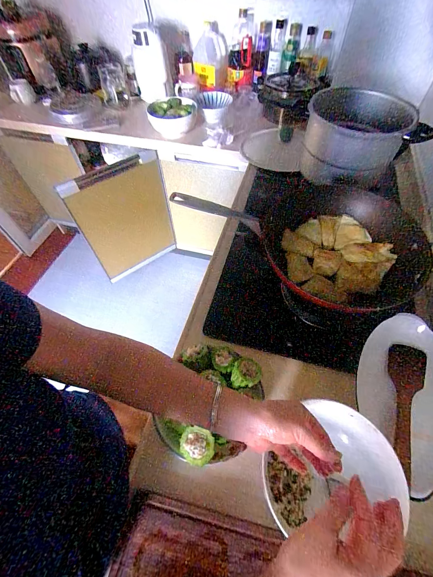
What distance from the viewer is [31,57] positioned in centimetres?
110.6

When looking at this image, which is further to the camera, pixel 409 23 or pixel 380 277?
pixel 409 23

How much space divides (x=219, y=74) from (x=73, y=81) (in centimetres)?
63.8

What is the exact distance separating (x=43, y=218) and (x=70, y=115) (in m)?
0.71

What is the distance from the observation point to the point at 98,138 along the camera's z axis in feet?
3.75

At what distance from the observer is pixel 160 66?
1109 millimetres

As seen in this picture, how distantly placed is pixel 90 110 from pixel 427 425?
1509 mm

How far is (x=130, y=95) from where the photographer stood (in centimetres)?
117.8

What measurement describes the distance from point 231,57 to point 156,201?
70.7cm

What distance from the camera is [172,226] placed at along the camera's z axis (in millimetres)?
1499

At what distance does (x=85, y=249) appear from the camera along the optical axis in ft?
5.53

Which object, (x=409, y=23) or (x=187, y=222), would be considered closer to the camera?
(x=409, y=23)

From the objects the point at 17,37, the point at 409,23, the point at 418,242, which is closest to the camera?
the point at 418,242

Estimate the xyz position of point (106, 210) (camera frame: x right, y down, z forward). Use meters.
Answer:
(-0.586, -0.417, 1.421)

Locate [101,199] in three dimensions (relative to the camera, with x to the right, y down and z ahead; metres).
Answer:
(-0.594, -0.458, 1.379)

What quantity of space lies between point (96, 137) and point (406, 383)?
1.36 m

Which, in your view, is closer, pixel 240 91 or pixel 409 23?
pixel 409 23

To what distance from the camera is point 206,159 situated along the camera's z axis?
1.11 metres

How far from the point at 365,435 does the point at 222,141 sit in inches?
40.88

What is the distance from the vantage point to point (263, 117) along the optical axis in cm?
111.3

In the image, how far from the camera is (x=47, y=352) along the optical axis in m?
0.32

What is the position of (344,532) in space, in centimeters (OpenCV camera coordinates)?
(12.1, 23.1, 25.2)

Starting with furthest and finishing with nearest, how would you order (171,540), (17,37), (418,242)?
1. (17,37)
2. (418,242)
3. (171,540)
